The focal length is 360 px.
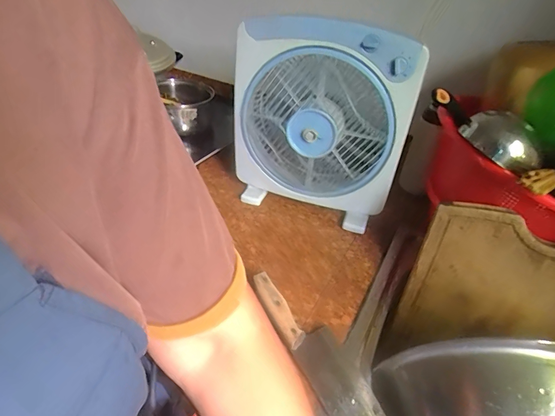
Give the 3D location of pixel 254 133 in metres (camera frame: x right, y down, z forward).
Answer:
(-0.045, -0.146, 0.697)

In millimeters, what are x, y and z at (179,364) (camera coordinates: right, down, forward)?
(-66, 106, 242)

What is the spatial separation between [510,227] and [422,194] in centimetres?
28.5

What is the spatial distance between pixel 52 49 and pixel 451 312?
1.892 feet

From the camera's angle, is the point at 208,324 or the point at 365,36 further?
the point at 365,36

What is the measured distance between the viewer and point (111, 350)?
0.539ft

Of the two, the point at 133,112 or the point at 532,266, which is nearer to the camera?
the point at 133,112

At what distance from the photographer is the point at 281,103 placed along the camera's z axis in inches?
24.45

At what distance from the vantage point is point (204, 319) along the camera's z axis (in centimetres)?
22.2

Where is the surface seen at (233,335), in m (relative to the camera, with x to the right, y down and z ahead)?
(-0.029, 0.084, 0.236)

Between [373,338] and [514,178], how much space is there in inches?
11.68

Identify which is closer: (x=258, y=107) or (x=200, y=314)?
(x=200, y=314)

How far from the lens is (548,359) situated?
0.380 m

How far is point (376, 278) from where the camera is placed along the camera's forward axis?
24.10 inches

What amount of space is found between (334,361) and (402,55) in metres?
0.440

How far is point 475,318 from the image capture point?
1.718 ft

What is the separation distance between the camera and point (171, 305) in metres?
0.210

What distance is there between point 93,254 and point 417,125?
0.701 meters

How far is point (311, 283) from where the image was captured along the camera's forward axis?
591 mm

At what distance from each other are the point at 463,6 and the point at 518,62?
0.570 ft

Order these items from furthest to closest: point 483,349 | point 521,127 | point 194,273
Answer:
point 521,127 > point 483,349 > point 194,273

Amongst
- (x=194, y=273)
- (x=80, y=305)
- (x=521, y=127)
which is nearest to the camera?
(x=80, y=305)

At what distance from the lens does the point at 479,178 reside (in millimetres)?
510
